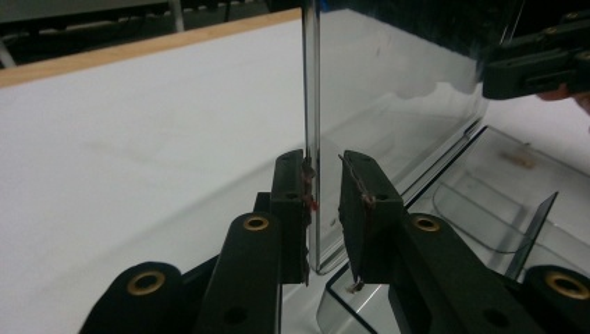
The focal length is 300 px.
Question: Less than 7 inches between the lens and pixel (145, 73)?
Answer: No

Question: Depth-wise, which is further back, pixel (330, 102) or pixel (113, 180)?
Answer: Pixel (113, 180)

Question: Is pixel (283, 215) or pixel (515, 153) the nearer one?
Answer: Pixel (283, 215)

